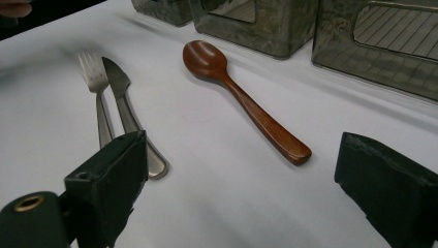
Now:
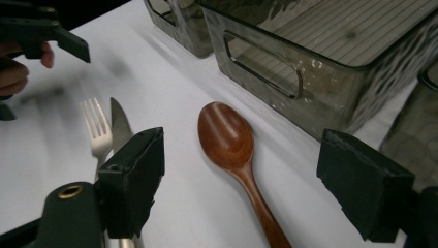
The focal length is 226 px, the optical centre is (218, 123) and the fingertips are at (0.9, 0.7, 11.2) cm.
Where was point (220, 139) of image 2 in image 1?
[201, 60]
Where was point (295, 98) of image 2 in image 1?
[253, 24]
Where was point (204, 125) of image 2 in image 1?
[187, 55]
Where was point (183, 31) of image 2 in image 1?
[164, 3]
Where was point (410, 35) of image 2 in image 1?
out of view
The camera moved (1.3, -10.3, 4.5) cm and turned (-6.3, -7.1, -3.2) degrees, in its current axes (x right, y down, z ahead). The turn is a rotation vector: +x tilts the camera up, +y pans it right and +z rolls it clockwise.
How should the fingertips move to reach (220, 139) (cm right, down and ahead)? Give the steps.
Same point in image 1: (201, 60)
Lens distortion: small
Without the rotation = (201, 60) rotated by (6.3, 7.1, 3.2) degrees = (233, 32)
Parallax in y = 32 - 139 = -107 px
Pixels from centre = 32 - 123 = -91 px
Depth = (focal length * move down - pixels from centre * move ahead) / parallax = (226 * (-10.3) - (-91) * 4.5) / (-107) = (-2327.8 - (-409.5)) / (-107) = -1918.3 / (-107) = 17.9 cm
Right of the camera = (x - centre x) * depth / focal length = (220 - 218) * 17.9 / 226 = 0.2 cm
Down from the camera = (y - centre y) * depth / focal length = (139 - 123) * 17.9 / 226 = 1.3 cm
From the fingertips = (right, down, depth) - fingertips = (0.2, 1.3, 17.9) - (0.9, 0.7, 11.2) = (-0.7, 0.6, 6.7) cm
Would the fingertips close on that exact spot? no
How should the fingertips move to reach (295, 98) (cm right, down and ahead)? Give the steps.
Same point in image 1: (253, 24)
Lens distortion: small
Without the rotation = (253, 24) rotated by (6.3, 7.1, 3.2) degrees = (292, -8)
Parallax in y = -8 - 98 = -106 px
Pixels from centre = -8 - 123 = -131 px
Depth = (focal length * move down - pixels from centre * move ahead) / parallax = (226 * (-10.3) - (-131) * 4.5) / (-106) = (-2327.8 - (-589.5)) / (-106) = -1738.3 / (-106) = 16.4 cm
Right of the camera = (x - centre x) * depth / focal length = (295 - 218) * 16.4 / 226 = 5.6 cm
Down from the camera = (y - centre y) * depth / focal length = (98 - 123) * 16.4 / 226 = -1.8 cm
From the fingertips = (right, down, depth) - fingertips = (5.6, -1.8, 16.4) - (0.9, 0.7, 11.2) = (4.7, -2.5, 5.2) cm
Would the fingertips close on that exact spot? no
